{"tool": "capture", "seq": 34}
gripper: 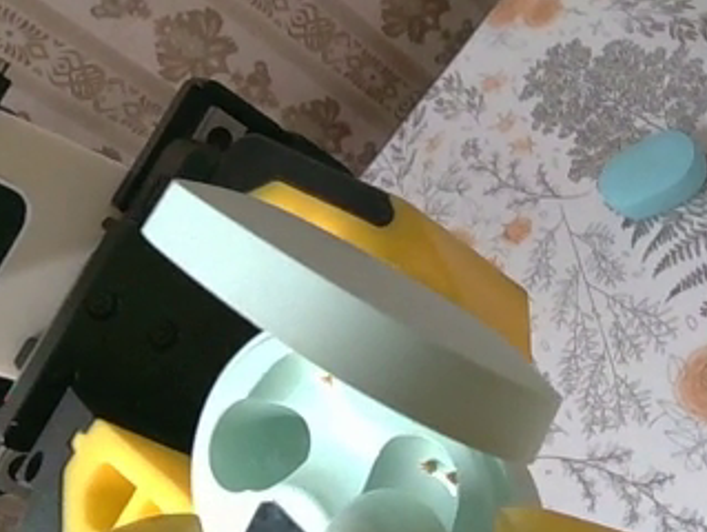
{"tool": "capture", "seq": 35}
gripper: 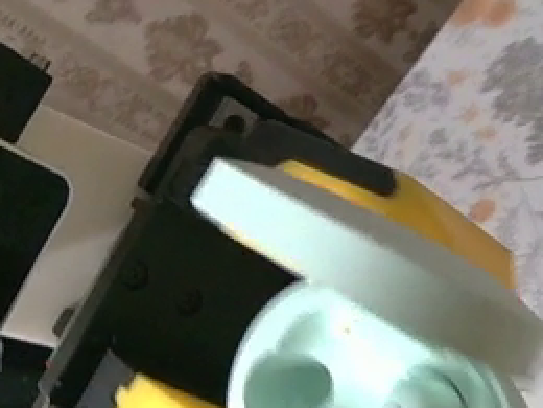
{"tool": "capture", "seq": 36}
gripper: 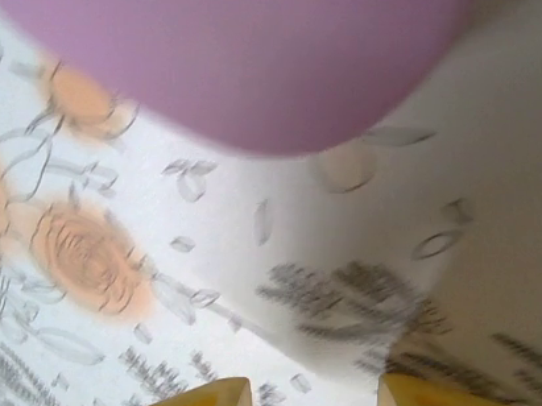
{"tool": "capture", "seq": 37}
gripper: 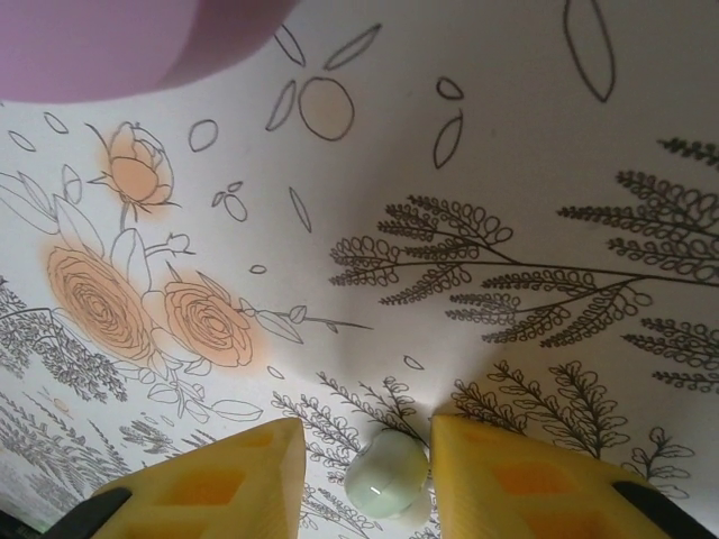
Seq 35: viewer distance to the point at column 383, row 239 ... 11.4 cm
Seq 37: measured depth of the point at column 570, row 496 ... 6.0 cm
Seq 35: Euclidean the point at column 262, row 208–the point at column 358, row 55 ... 68.5 cm
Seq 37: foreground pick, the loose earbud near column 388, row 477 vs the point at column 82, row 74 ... The point at column 82, row 74
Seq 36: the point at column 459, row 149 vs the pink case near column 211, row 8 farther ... The point at column 459, row 149
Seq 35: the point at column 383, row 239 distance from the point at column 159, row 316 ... 8.8 cm
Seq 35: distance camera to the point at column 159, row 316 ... 18.9 cm
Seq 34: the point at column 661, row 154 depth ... 48.9 cm
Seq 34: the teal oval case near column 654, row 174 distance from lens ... 48.8 cm
